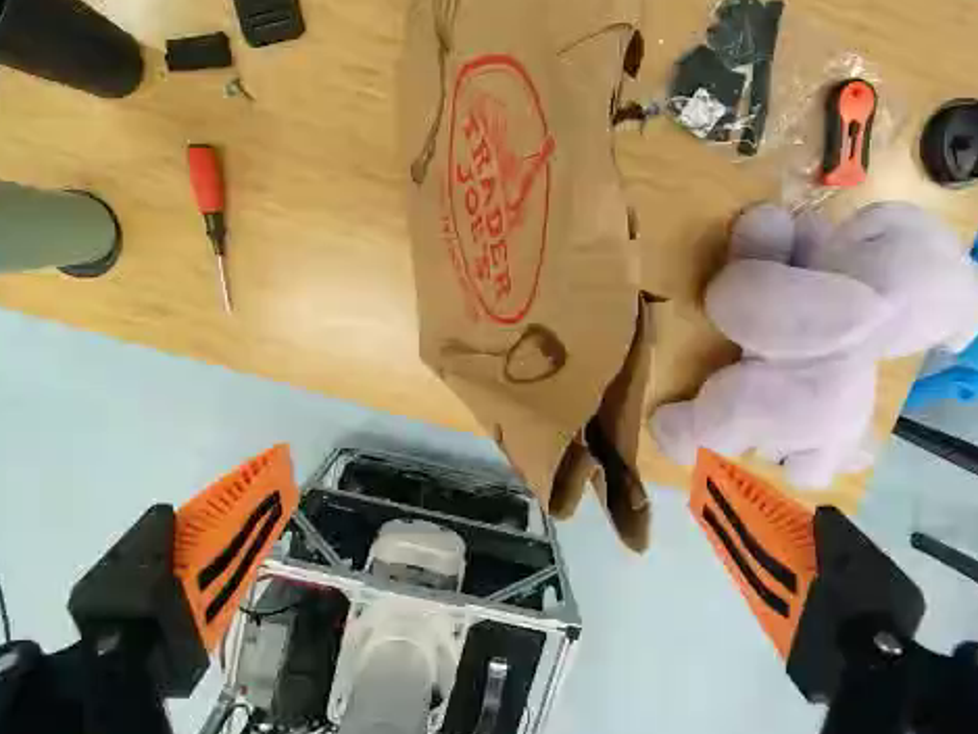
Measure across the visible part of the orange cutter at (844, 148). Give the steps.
Actual size ~ 10.8 cm
Edges: (838, 189), (854, 80)
Size in the image = sqrt((854 - 838)**2 + (189 - 80)**2) = 110 px
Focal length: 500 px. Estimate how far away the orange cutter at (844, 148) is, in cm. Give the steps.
Depth = focal length * actual size / size in the image = 500 * 10.8 / 110 = 49.1 cm
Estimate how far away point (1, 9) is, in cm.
40.3
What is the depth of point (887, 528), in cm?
142.0
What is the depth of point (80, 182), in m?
0.523
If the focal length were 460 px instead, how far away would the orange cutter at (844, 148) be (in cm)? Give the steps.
Depth = focal length * actual size / size in the image = 460 * 10.8 / 110 = 45.2 cm
